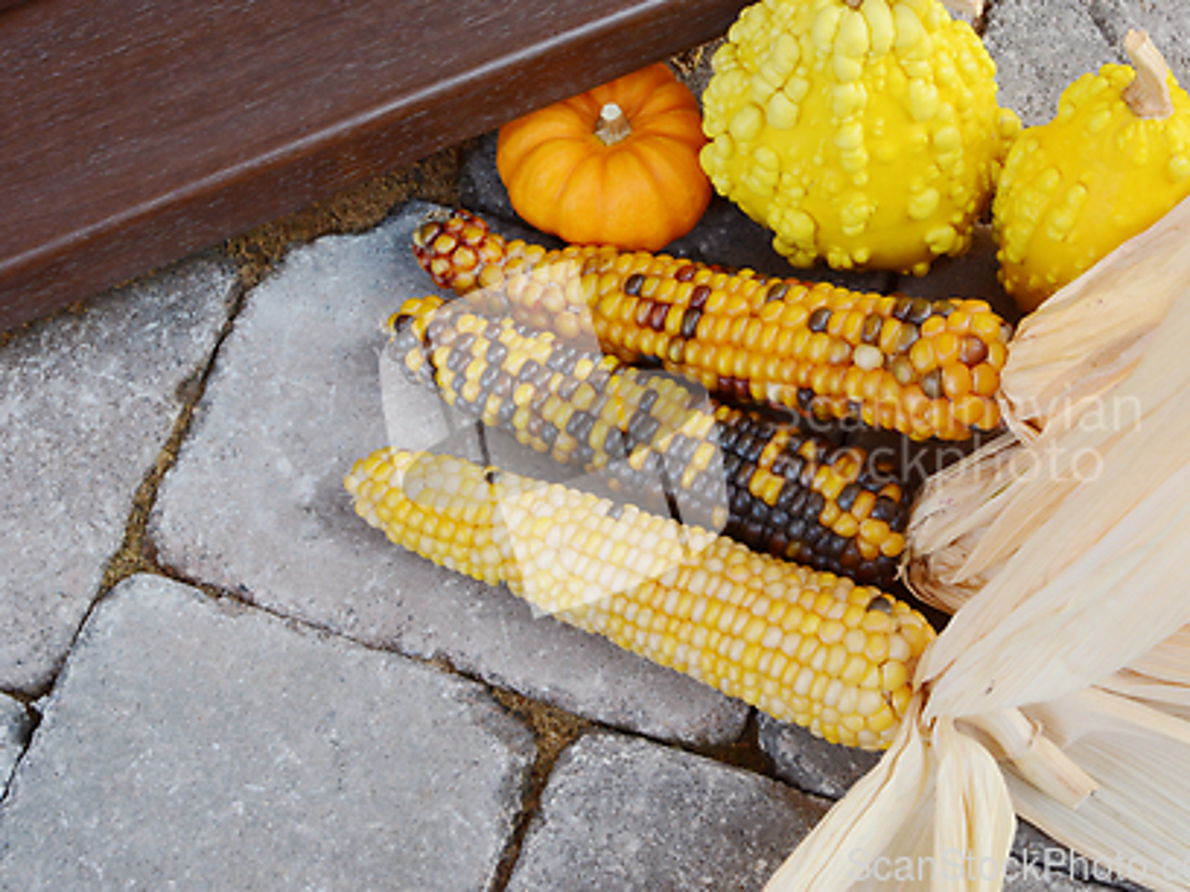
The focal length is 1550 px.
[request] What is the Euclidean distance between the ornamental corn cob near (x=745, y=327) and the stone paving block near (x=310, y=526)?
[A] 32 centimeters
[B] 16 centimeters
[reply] [B] 16 centimeters
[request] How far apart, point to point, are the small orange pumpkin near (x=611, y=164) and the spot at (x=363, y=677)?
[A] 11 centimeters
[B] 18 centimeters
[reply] [B] 18 centimeters
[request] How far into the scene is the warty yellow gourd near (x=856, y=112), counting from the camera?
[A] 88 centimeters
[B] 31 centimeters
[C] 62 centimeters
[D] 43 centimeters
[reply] [D] 43 centimeters
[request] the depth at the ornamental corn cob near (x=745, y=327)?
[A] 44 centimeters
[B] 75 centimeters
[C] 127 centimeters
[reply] [A] 44 centimeters
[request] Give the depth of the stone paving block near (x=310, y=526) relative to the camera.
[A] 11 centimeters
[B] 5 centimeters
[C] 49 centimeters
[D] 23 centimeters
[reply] [C] 49 centimeters
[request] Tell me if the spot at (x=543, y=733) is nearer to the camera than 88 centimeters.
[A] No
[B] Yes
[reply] [B] Yes
